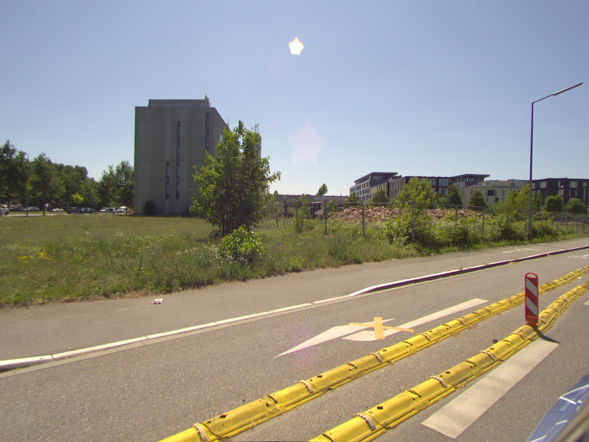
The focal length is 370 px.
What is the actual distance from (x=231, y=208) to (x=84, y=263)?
8.18 m

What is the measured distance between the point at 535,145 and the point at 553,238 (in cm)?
677

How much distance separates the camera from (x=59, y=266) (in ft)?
23.9

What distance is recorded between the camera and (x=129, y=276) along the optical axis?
717 cm

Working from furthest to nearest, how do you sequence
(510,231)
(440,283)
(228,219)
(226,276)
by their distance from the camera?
1. (510,231)
2. (228,219)
3. (440,283)
4. (226,276)

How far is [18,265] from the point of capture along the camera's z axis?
717cm

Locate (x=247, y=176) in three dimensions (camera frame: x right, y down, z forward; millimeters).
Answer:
(-2192, -1952, 16727)

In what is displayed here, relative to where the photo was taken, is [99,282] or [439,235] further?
[439,235]

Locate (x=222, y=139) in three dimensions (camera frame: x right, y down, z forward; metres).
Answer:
(-3.31, -3.62, 16.66)

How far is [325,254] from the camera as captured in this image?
1063 centimetres

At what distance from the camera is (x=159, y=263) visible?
8296 millimetres

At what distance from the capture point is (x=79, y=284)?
6412mm

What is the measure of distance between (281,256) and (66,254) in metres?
5.72

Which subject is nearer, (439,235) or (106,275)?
(106,275)

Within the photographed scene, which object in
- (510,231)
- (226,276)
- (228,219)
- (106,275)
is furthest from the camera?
(510,231)

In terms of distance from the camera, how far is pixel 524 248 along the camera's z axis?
59.0 feet

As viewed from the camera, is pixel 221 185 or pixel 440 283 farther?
pixel 221 185

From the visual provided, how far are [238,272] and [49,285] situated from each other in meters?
3.63

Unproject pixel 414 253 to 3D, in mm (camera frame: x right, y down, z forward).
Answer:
(4289, 1110, 13383)

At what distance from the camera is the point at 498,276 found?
994 cm

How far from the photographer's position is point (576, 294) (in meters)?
7.33

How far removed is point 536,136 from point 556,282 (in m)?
17.8

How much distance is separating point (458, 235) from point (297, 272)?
10.7 metres
